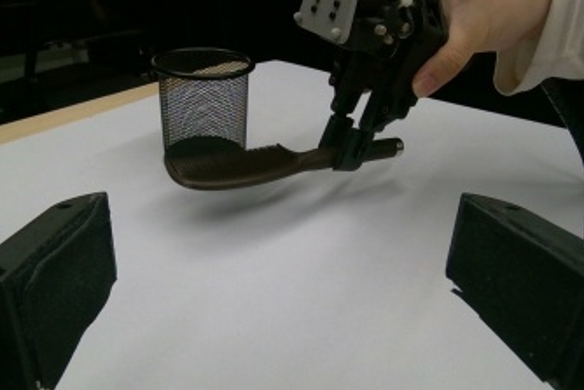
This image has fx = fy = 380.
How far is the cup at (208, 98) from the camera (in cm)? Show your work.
Real size ≈ 7.6 cm
Edge pixels: (161, 105), (247, 94)
Apparent size = √((247 - 161)² + (105 - 94)²) = 87 px
Depth = focal length · real size / apparent size = 380 · 7.6 / 87 = 33.2 cm
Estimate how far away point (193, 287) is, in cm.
25.1
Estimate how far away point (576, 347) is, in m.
0.067
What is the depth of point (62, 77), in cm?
120.1
